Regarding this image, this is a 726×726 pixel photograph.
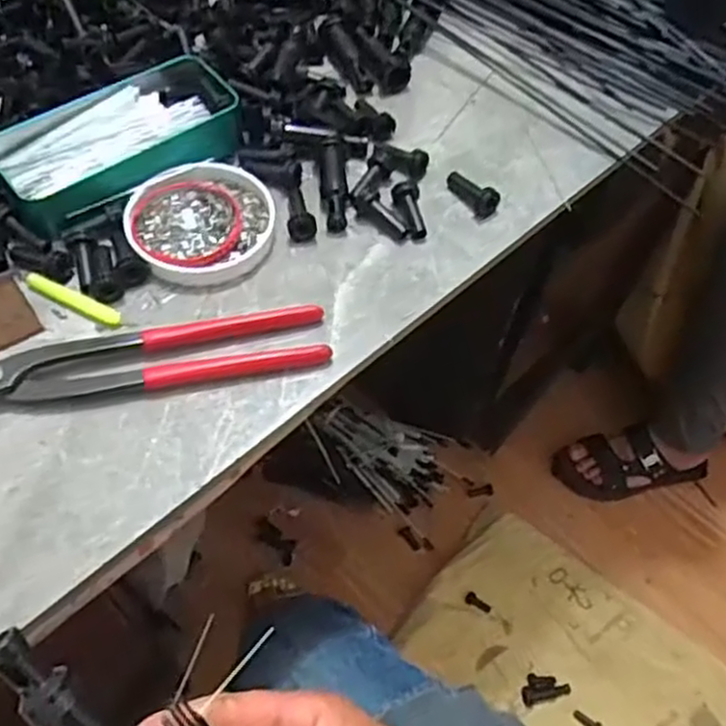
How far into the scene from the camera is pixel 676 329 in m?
1.125

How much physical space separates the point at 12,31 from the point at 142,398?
0.326m

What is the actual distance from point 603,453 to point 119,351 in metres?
1.032

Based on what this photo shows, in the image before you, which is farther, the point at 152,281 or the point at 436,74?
the point at 436,74

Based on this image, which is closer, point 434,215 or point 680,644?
point 434,215

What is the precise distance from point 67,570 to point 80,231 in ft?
0.676

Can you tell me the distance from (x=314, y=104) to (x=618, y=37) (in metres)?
0.260

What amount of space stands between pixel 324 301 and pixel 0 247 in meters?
0.195

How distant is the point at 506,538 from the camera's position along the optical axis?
1.178 m

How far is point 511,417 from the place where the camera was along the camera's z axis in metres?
1.194

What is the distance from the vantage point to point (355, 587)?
1145mm

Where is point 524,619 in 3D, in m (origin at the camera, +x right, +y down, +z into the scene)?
(0.247, 0.392, 1.123)

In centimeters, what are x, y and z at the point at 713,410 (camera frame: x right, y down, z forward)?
(53.3, 7.2, 111.5)

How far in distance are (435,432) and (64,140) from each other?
879 millimetres

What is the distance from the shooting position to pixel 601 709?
41.96 inches

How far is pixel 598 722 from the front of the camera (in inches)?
41.64

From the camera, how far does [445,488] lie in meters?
1.217

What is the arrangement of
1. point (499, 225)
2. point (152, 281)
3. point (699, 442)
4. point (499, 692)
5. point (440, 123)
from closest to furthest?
point (152, 281) < point (499, 225) < point (440, 123) < point (499, 692) < point (699, 442)

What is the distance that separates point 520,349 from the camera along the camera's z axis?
0.903 meters

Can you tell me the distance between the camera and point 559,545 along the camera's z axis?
47.82 inches

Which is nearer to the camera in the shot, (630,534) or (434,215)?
(434,215)

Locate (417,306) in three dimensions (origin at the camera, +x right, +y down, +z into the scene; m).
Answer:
(0.033, -0.034, 0.444)

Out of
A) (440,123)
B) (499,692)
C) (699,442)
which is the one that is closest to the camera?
(440,123)
